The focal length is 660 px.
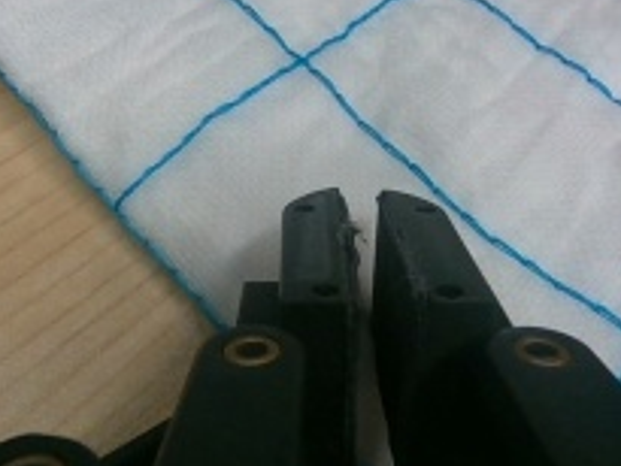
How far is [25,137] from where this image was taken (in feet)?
0.408

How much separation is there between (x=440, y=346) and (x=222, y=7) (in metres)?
0.096

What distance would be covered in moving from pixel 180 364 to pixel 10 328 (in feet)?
0.093

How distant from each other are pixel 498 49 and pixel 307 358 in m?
0.100

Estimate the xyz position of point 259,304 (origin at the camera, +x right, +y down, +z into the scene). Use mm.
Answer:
(-7, 9, 83)

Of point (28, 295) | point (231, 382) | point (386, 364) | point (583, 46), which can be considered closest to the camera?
point (231, 382)

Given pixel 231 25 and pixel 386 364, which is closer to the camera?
pixel 386 364

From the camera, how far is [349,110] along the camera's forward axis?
0.440 ft

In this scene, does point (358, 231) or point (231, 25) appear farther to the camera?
point (231, 25)

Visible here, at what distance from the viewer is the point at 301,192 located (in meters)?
0.124

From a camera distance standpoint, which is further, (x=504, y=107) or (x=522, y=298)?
(x=504, y=107)

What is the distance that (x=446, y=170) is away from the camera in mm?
130

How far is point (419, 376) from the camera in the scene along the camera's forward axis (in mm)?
74

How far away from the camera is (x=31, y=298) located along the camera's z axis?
0.355 ft

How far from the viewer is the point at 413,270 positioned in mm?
80

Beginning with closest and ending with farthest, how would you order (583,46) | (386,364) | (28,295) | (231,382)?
(231,382), (386,364), (28,295), (583,46)

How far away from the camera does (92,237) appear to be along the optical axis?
0.378ft

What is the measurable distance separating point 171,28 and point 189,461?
10.4 cm

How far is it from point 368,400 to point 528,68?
0.299 feet

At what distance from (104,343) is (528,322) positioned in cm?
7.2

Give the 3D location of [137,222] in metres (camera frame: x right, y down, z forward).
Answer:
(-0.031, -0.002, 0.116)

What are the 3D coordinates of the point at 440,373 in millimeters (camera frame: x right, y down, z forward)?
(15, 16, 74)

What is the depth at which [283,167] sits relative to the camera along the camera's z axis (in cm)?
12.6
